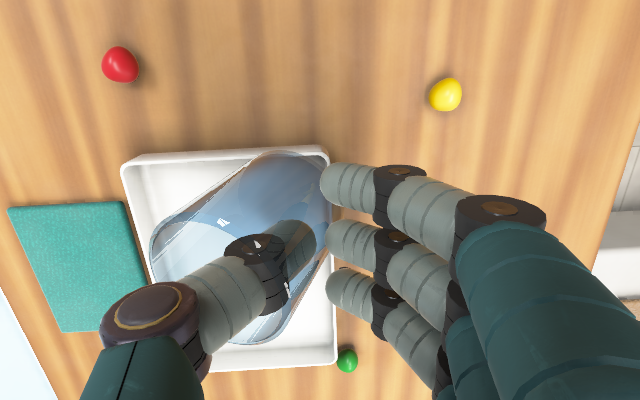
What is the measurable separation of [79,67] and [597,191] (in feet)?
1.47

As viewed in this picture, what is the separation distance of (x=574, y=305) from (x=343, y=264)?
0.25 meters

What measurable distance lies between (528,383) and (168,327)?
0.11 metres

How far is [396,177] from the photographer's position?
0.15 m

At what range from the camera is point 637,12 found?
0.789 ft

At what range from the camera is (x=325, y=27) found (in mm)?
238

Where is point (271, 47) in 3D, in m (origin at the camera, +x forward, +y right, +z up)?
(0.242, -0.036, 0.114)

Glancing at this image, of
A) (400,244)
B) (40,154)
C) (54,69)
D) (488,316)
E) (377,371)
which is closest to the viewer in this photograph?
(488,316)

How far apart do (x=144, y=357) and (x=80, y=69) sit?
0.24 meters

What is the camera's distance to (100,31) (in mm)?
234

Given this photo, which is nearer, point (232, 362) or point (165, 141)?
point (165, 141)

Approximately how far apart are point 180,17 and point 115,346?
0.22 metres

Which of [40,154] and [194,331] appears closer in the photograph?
[194,331]

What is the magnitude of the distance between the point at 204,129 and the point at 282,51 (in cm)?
8.8

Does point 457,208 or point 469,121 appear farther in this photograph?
point 469,121

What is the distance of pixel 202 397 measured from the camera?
10.7 centimetres

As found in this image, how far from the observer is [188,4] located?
0.753 ft

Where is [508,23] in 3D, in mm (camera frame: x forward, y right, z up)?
(241, 141, 132)

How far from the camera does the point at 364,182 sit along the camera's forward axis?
0.534 ft

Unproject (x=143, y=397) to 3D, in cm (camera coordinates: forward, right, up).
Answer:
(9.0, -4.9, -5.5)

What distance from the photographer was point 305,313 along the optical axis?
33.3cm

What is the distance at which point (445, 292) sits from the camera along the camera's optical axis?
0.440ft

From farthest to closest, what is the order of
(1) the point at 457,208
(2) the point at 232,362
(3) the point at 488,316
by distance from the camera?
1. (2) the point at 232,362
2. (1) the point at 457,208
3. (3) the point at 488,316
